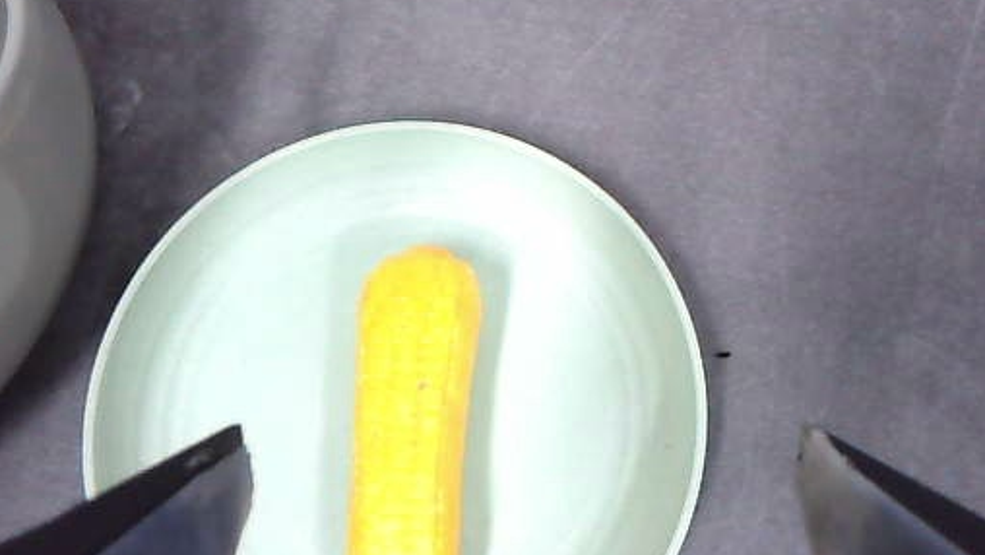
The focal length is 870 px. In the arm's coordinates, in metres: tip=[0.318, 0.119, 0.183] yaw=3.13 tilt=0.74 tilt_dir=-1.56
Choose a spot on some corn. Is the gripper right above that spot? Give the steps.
Corn: at (421, 295)
Going straight down, the gripper lands at: (529, 539)
Error right in the image: about -0.036 m
Error up in the image: about 0.071 m
Image right, in the arm's axes = (cos(yaw), sin(yaw)) = (cos(3.13), sin(3.13)) = (-1.000, 0.012)
Image up, in the arm's axes = (-sin(yaw), cos(yaw)) = (-0.012, -1.000)
Move = error right * image right + error up * image up = -0.036 * (-1.000, 0.012) + 0.071 * (-0.012, -1.000) = (0.035, -0.071) m
New position = tip + move = (0.318, 0.119) + (0.035, -0.071) = (0.353, 0.048) m
Distance to move = sqrt(0.035^2 + (-0.071)^2) = 0.079 m
Lined up (within 0.02 m)? 0.079 >= 0.02, so no
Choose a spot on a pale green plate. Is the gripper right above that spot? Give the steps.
Pale green plate: at (231, 330)
Going straight down, the gripper lands at: (529, 539)
Error right in the image: about -0.107 m
Error up in the image: about 0.069 m
Image right, in the arm's axes = (cos(yaw), sin(yaw)) = (cos(3.13), sin(3.13)) = (-1.000, 0.012)
Image up, in the arm's axes = (-sin(yaw), cos(yaw)) = (-0.012, -1.000)
Move = error right * image right + error up * image up = -0.107 * (-1.000, 0.012) + 0.069 * (-0.012, -1.000) = (0.106, -0.070) m
New position = tip + move = (0.318, 0.119) + (0.106, -0.070) = (0.424, 0.049) m
Distance to move = sqrt(0.106^2 + (-0.070)^2) = 0.127 m
Lined up (within 0.02 m)? 0.127 >= 0.02, so no
